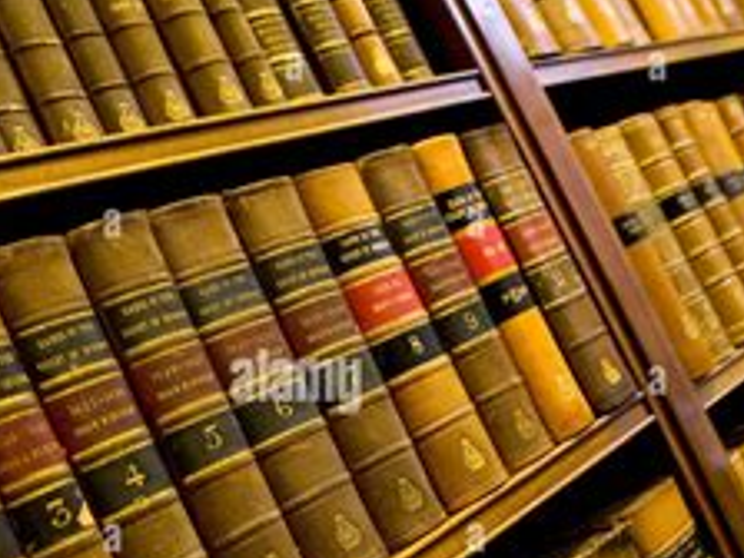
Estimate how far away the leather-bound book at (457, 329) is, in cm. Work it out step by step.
Edge pixels: (377, 151), (533, 463)
Physical size ≈ 32.1 cm
Apparent size = √((533 − 377)² + (463 − 151)²) = 349 px
Focal length ≈ 1080 px
Depth = focal length × physical size / apparent size = 1080 × 32.1 / 349 = 99.3 cm
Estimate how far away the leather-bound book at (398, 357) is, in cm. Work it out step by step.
Edge pixels: (317, 169), (479, 502)
Physical size ≈ 32.1 cm
Apparent size = √((479 − 317)² + (502 − 169)²) = 370 px
Depth = focal length × physical size / apparent size = 1080 × 32.1 / 370 = 93.7 cm
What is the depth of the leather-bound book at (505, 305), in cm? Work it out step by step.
Edge pixels: (429, 138), (577, 434)
Physical size ≈ 32.2 cm
Apparent size = √((577 − 429)² + (434 − 138)²) = 331 px
Depth = focal length × physical size / apparent size = 1080 × 32.2 / 331 = 105.1 cm
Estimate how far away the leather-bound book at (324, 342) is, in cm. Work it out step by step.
Edge pixels: (254, 183), (420, 539)
Physical size ≈ 32.2 cm
Apparent size = √((420 − 254)² + (539 − 183)²) = 393 px
Depth = focal length × physical size / apparent size = 1080 × 32.2 / 393 = 88.5 cm
